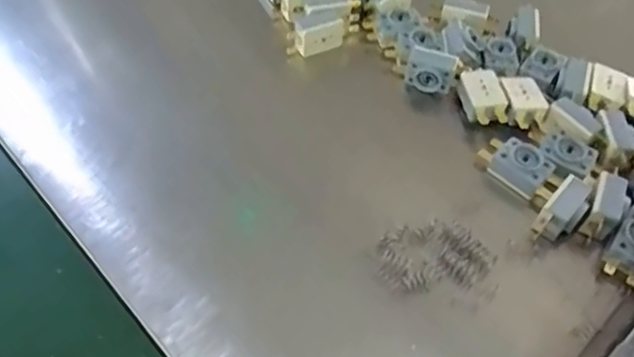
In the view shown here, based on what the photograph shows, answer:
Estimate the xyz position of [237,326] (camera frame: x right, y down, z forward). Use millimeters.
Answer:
(-48, 88, 353)

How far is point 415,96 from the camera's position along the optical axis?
1.581 ft

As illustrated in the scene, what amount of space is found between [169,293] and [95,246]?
63mm

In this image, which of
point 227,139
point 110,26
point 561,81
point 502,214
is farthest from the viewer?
point 110,26

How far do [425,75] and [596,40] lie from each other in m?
0.27

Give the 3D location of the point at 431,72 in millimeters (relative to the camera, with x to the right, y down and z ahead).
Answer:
(90, -83, 463)

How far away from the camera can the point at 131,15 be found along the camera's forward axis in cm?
102.1

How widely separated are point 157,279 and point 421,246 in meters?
0.17

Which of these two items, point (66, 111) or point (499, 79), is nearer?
point (499, 79)

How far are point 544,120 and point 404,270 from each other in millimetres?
174

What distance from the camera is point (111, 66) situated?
3.589 feet

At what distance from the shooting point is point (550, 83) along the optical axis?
1.516ft

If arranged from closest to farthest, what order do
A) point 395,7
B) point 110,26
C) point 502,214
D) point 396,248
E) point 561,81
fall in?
point 396,248 < point 502,214 < point 561,81 < point 395,7 < point 110,26

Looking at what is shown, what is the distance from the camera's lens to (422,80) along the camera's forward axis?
0.47 meters

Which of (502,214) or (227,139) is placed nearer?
(502,214)

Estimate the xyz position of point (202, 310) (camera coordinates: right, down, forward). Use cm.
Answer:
(-6.9, 8.0, 35.9)

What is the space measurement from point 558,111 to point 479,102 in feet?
0.19

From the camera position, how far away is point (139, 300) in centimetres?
36.1

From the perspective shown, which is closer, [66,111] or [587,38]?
[587,38]

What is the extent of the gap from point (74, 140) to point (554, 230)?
1022 mm

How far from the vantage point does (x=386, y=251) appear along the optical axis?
14.62 inches

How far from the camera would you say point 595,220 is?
1.252 feet

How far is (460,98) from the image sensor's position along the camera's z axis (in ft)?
1.51
